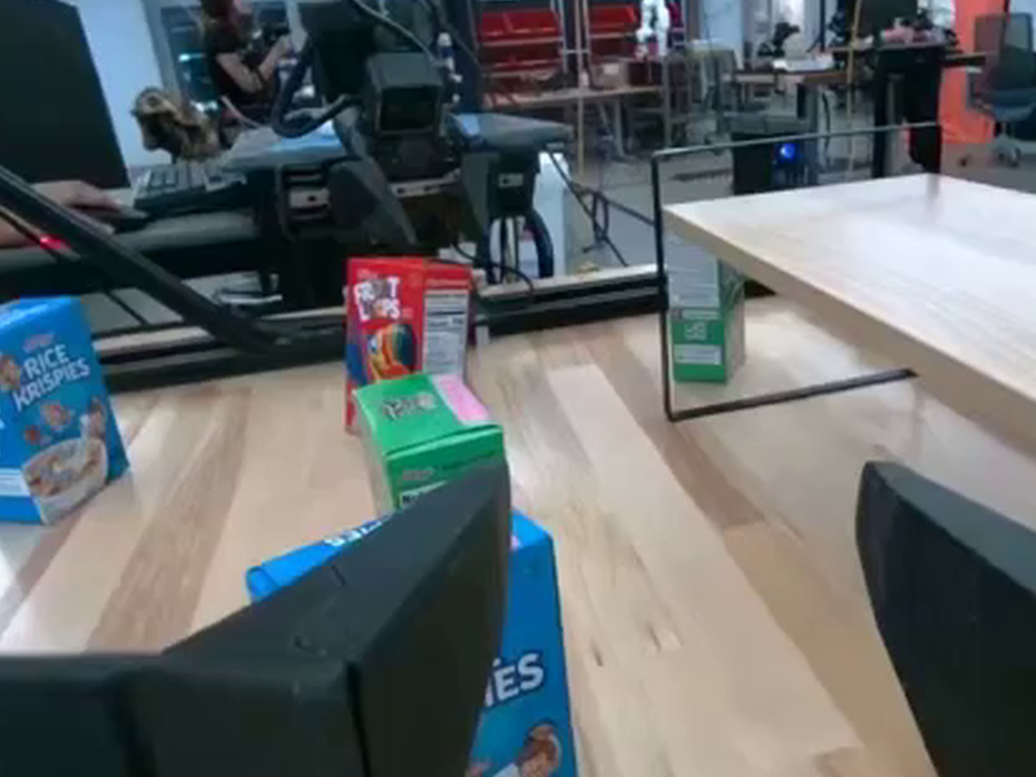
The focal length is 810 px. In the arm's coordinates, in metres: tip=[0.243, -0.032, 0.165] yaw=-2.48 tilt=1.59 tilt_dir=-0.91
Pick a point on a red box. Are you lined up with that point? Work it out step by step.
Red box: at (406, 290)
Where the gripper would land if lowered straight down: below the image
Error right in the image ~ -0.141 m
Error up in the image ~ 0.384 m
Image right, in the arm's axes = (cos(yaw), sin(yaw)) = (cos(-2.48), sin(-2.48)) = (-0.789, -0.614)
Image up, in the arm's axes = (-sin(yaw), cos(yaw)) = (0.614, -0.789)
Move = error right * image right + error up * image up = -0.141 * (-0.789, -0.614) + 0.384 * (0.614, -0.789) = (0.347, -0.216) m
Target = tip + move = (0.243, -0.032) + (0.347, -0.216) = (0.590, -0.248) m
Distance to move = sqrt(0.347**2 + (-0.216)**2) = 0.409 m
Lined up (within 0.02 m)? 0.409 >= 0.02, so no
